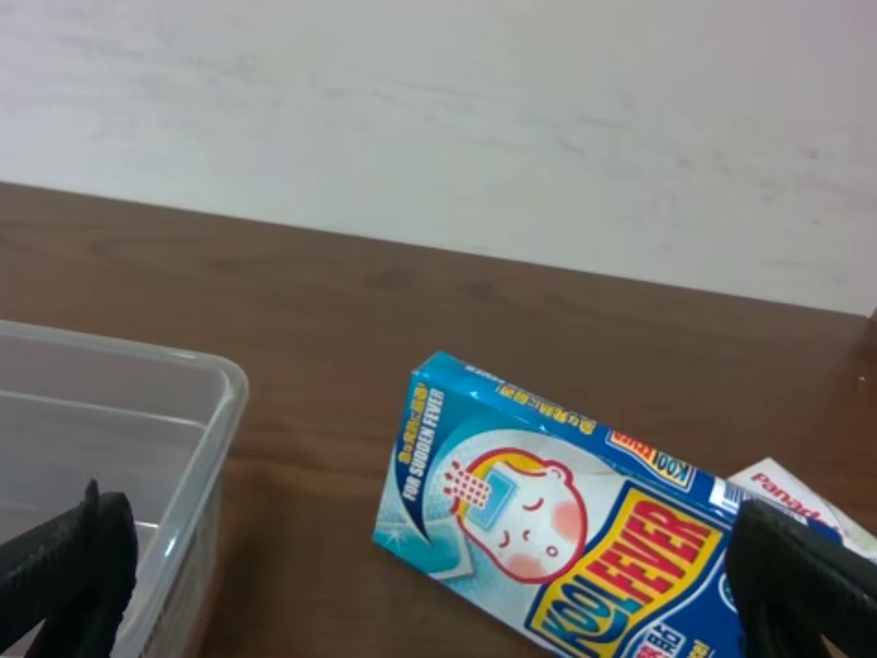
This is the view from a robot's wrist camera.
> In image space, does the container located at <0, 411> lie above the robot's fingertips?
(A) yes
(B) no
A
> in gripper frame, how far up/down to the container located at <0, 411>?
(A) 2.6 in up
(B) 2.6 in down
B
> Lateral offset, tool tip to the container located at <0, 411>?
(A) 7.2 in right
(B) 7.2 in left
B
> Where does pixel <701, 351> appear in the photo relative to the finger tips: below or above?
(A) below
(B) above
B
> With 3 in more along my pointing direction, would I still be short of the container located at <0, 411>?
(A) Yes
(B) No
A
